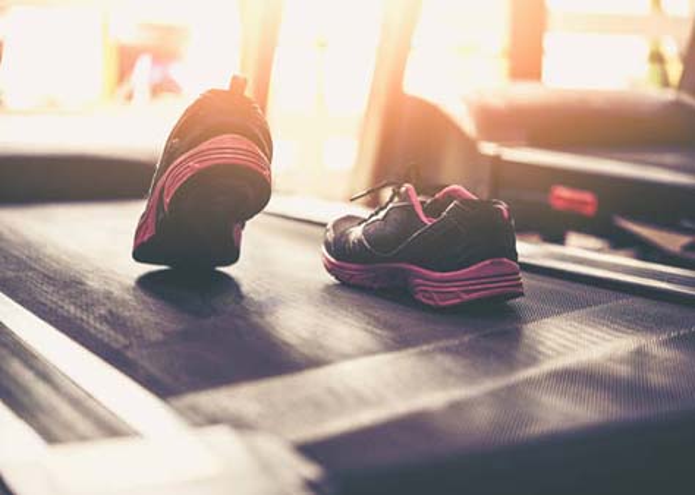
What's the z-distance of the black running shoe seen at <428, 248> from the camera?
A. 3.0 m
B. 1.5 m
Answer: B.
